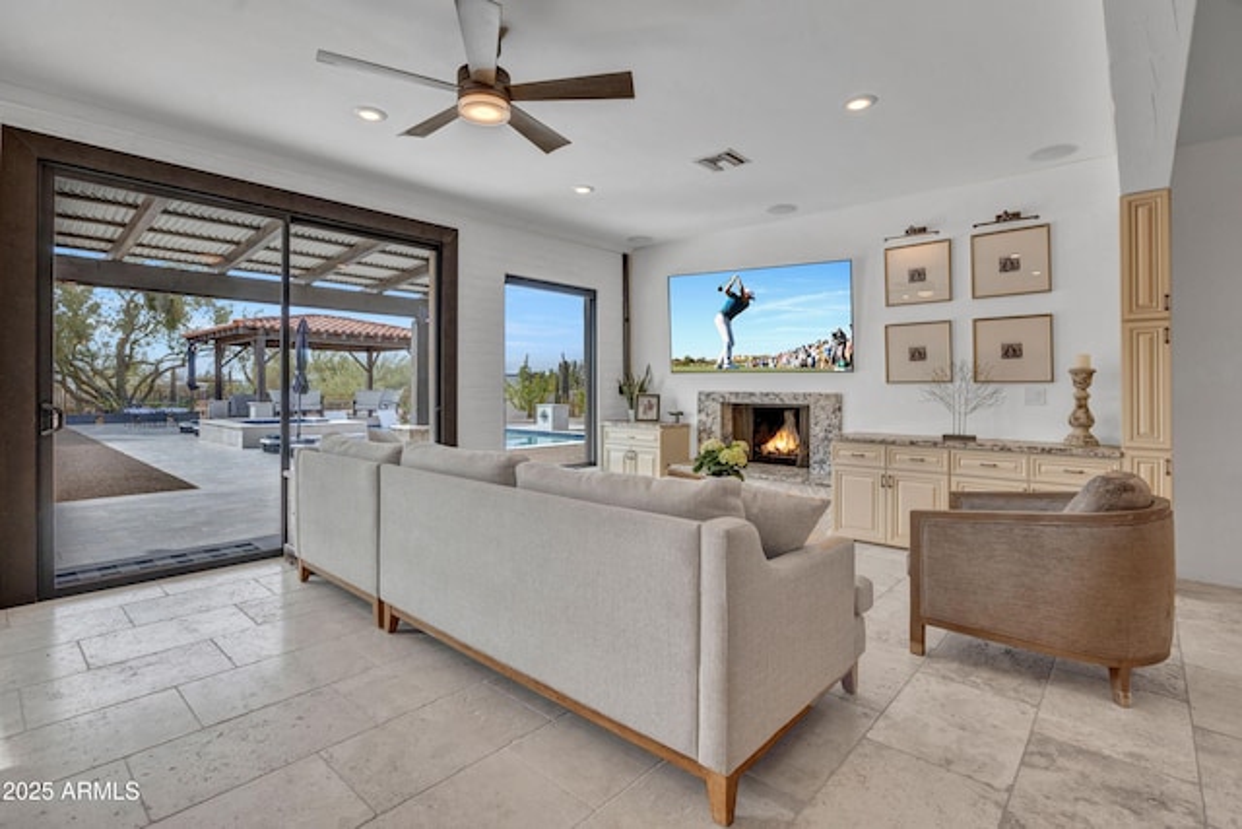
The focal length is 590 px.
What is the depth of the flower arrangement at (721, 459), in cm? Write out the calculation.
Opposite edges: (694, 459), (749, 459)
Physical size ≈ 33.3 cm
Size in the image = 749 - 694 = 55 px
Depth = focal length × physical size / size in the image = 590 × 33.3 / 55 = 357.2 cm
